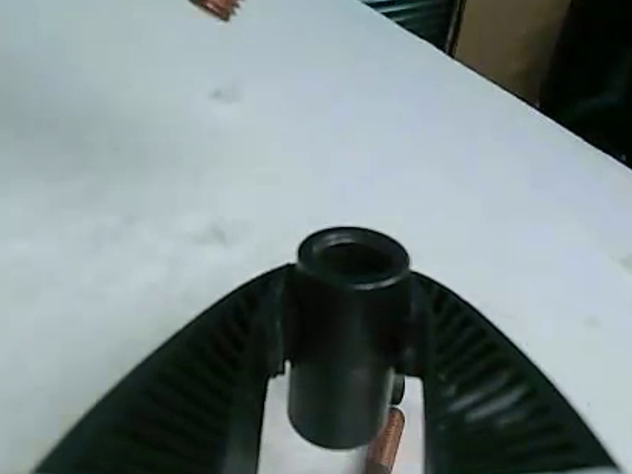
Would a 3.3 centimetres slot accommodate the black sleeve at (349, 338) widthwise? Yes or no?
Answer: Yes.
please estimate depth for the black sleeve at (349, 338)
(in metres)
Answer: 0.123 metres.
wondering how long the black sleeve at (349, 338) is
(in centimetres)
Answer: 4.4 centimetres.
